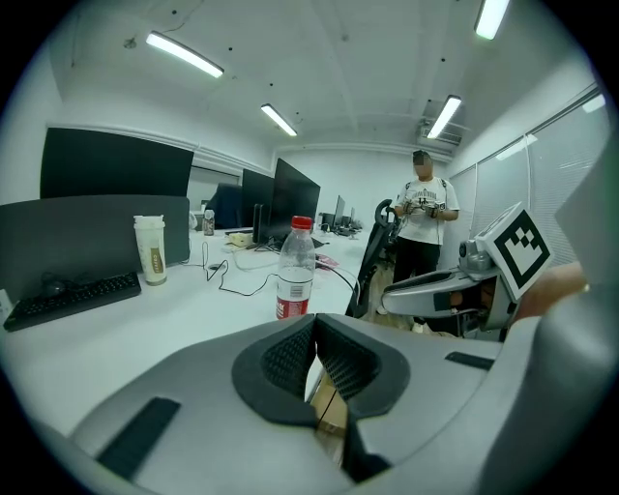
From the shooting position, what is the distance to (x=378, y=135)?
3.055m

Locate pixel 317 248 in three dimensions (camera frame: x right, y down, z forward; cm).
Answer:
(4.5, 2.7, 101.0)

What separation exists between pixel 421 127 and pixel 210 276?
4.460 metres

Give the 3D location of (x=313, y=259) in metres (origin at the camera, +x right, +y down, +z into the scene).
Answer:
(0.005, 0.025, 0.251)

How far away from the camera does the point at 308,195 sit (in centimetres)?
97.6

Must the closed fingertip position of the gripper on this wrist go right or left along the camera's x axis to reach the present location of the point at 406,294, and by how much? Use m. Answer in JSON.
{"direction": "right", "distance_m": 0.088}

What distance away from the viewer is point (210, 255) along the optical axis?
59.6 centimetres

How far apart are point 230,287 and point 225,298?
56 millimetres

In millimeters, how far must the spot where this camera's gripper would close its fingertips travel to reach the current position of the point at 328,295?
350

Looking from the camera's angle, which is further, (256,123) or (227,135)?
(256,123)

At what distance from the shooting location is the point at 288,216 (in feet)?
2.652

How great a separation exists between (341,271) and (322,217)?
1.368m

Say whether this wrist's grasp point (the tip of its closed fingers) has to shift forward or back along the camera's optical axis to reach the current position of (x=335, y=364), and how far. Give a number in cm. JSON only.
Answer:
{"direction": "back", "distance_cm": 3.0}

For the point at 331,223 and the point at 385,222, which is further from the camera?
the point at 331,223

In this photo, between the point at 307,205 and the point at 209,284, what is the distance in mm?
789

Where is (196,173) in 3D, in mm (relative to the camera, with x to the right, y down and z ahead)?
(-2551, -1599, 2583)

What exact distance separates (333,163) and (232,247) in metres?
3.887

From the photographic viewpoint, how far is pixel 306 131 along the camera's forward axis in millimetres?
3633

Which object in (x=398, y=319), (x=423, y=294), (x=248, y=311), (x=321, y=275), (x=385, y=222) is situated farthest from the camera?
(x=398, y=319)

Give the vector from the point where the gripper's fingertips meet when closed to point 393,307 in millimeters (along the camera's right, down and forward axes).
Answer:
(80, 14, 28)

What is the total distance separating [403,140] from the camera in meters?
2.856

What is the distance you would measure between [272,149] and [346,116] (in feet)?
7.750

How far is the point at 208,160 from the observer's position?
255.7cm

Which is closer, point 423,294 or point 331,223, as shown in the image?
point 423,294

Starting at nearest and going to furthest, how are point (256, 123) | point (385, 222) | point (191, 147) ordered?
point (385, 222)
point (191, 147)
point (256, 123)

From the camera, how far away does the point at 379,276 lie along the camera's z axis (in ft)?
8.846

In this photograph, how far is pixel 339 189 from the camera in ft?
12.326
